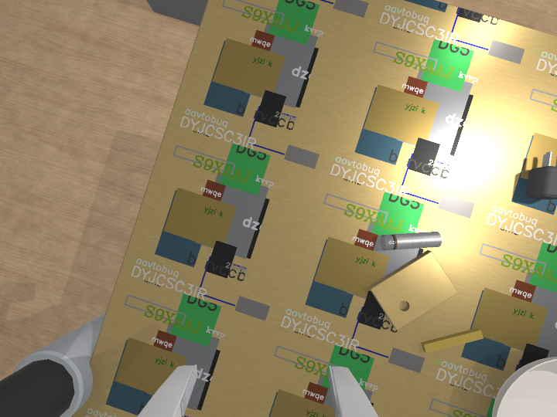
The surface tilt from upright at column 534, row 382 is 90°.
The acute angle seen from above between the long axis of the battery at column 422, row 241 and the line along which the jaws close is 4°.
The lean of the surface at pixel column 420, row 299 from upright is 90°.
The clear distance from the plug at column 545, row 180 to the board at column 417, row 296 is 0.13 meters.
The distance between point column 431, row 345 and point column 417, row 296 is 0.06 meters.
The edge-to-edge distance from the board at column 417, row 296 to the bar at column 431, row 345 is 0.03 meters.
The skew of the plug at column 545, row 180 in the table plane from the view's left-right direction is 82°.
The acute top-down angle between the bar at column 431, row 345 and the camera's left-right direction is 15°.
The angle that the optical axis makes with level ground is 88°.
